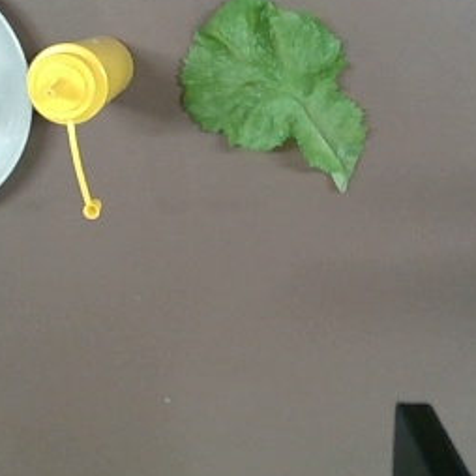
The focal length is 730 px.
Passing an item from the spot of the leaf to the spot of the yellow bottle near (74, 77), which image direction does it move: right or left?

Left.

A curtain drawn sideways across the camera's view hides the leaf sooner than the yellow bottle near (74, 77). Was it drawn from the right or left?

Right.

